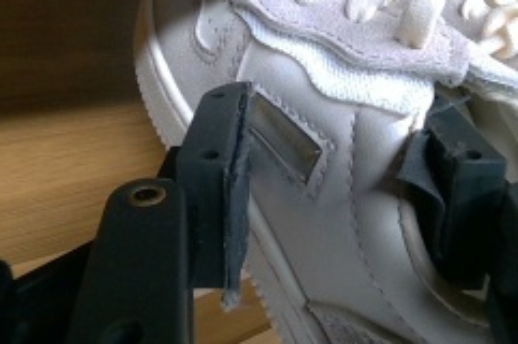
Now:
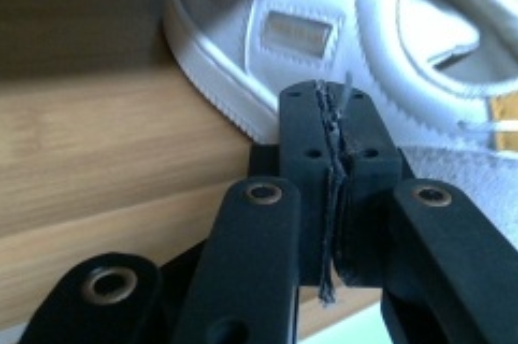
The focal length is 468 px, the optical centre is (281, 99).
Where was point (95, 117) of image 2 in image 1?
[18, 162]
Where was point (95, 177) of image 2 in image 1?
[11, 226]
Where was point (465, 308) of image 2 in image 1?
on the gripper
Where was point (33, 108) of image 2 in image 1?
out of view
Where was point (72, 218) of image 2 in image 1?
out of view
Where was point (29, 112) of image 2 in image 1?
out of view
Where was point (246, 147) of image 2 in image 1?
hidden
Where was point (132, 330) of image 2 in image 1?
on the gripper
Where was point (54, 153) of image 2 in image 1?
out of view
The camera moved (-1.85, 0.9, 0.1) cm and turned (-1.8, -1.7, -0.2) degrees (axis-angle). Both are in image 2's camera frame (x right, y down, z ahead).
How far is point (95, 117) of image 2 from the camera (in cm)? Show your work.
In image 1: (18, 162)
Lens distortion: small
Without the rotation = (18, 162) rotated by (1.8, 1.7, 0.2) degrees = (37, 145)
Disparity in x = 37 - 95 = -58 px
Pixels from centre = 37 - 281 = -244 px
Depth = (focal length * move right - pixels from centre * move ahead) / disparity = (468 * (-1.85) - (-244) * 0.1) / (-58) = (-865.8 - (-24.4)) / (-58) = -841.4 / (-58) = 14.5 cm
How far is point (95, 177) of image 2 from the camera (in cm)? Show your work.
In image 1: (11, 226)
Lens distortion: small
Without the rotation = (11, 226) rotated by (1.8, 1.7, 0.2) degrees = (31, 208)
Disparity in x = 31 - 95 = -64 px
Pixels from centre = 31 - 281 = -250 px
Depth = (focal length * move right - pixels from centre * move ahead) / disparity = (468 * (-1.85) - (-250) * 0.1) / (-64) = (-865.8 - (-25)) / (-64) = -840.8 / (-64) = 13.1 cm
